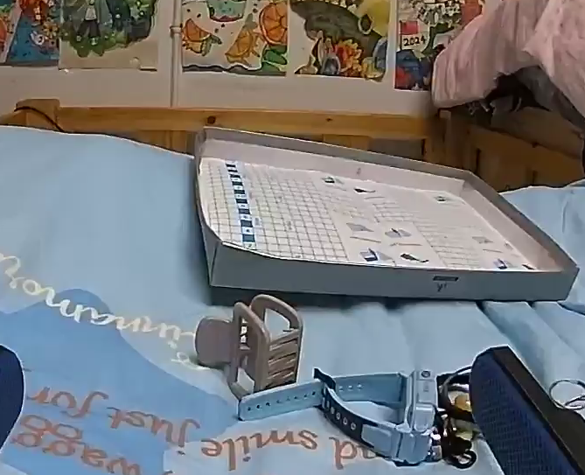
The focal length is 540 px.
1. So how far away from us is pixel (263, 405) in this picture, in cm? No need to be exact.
Roughly 30 cm
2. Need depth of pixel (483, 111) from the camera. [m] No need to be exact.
Roughly 1.15 m
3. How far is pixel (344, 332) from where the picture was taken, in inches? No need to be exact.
Roughly 15 in
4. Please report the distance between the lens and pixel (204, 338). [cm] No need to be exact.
Roughly 32 cm
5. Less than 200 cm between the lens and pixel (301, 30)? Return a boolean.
True
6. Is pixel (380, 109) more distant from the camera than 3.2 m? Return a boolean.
False
